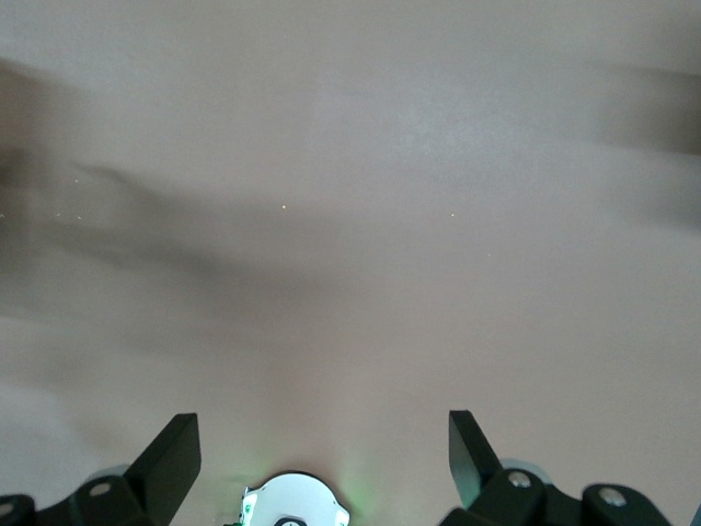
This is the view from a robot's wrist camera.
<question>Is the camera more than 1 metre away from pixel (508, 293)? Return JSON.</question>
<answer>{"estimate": false}</answer>
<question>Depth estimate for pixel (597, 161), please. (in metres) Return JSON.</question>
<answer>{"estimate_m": 0.597}</answer>
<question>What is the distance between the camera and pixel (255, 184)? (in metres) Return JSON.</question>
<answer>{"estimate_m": 0.622}</answer>
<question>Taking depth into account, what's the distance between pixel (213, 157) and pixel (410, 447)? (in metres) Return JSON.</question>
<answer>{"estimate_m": 0.569}</answer>
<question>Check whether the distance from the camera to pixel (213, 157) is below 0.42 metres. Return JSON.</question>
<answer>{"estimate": false}</answer>
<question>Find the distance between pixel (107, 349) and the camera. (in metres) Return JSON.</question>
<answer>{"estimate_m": 0.698}</answer>
